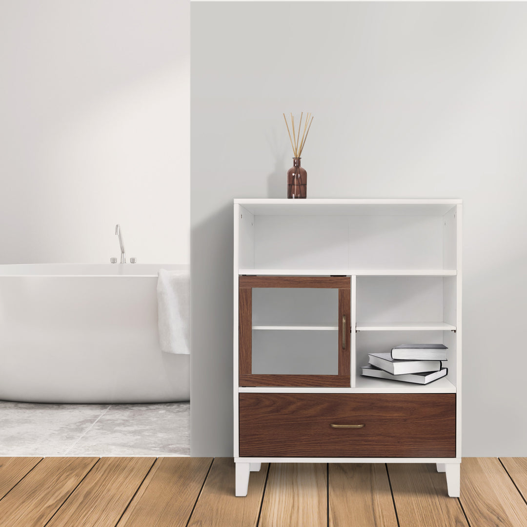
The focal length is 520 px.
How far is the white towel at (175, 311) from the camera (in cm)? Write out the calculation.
Opposite edges: (173, 270), (173, 354)
True size ~ 38.8 cm
Size in pixels = 354 - 270 = 84 px
Distance = focal length * true size / size in pixels = 520 * 38.8 / 84 = 240.2 cm
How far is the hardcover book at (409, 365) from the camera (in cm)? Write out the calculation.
Opposite edges: (368, 359), (439, 370)
True size ~ 22.8 cm
Size in pixels = sqrt((439 - 368)**2 + (370 - 359)**2) = 72 px
Distance = focal length * true size / size in pixels = 520 * 22.8 / 72 = 164.7 cm
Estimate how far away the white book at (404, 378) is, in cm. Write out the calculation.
Opposite edges: (360, 373), (446, 376)
True size ~ 27.1 cm
Size in pixels = sqrt((446 - 360)**2 + (376 - 373)**2) = 86 px
Distance = focal length * true size / size in pixels = 520 * 27.1 / 86 = 163.9 cm
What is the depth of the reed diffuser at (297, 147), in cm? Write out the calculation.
Opposite edges: (301, 112), (306, 197)
True size ~ 28.5 cm
Size in pixels = sqrt((306 - 301)**2 + (197 - 112)**2) = 85 px
Distance = focal length * true size / size in pixels = 520 * 28.5 / 85 = 174.4 cm
